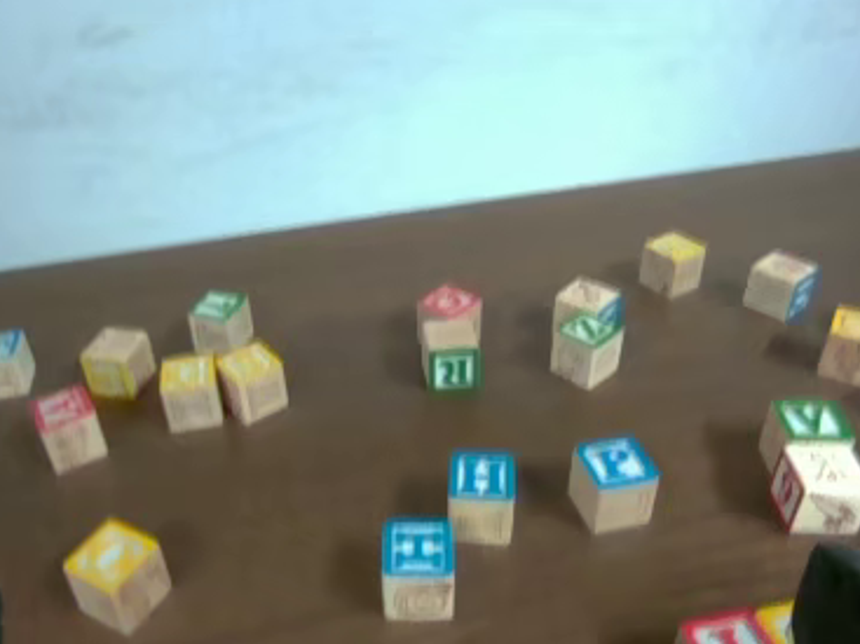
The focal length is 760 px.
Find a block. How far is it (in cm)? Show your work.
Pixel: (115, 565)
Endpoints: (83, 612), (156, 539)
Span in the image = √((156 − 83)² + (612 − 539)²) = 103 px
True span ≈ 4.5 cm
Distance = focal length × true span / span in the image = 760 × 4.5 / 103 = 33.2 cm
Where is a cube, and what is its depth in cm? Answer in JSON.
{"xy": [1, 359], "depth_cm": 46.2}
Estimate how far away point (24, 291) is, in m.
0.586
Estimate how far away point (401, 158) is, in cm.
63.5
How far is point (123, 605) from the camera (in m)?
0.322
